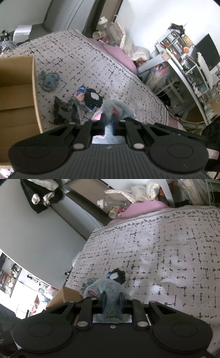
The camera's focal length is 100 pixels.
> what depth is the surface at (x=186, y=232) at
24.0 cm.
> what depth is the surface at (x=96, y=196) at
63.7 cm.
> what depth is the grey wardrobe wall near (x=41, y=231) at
107.5 cm.
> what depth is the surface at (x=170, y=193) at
37.1 cm.
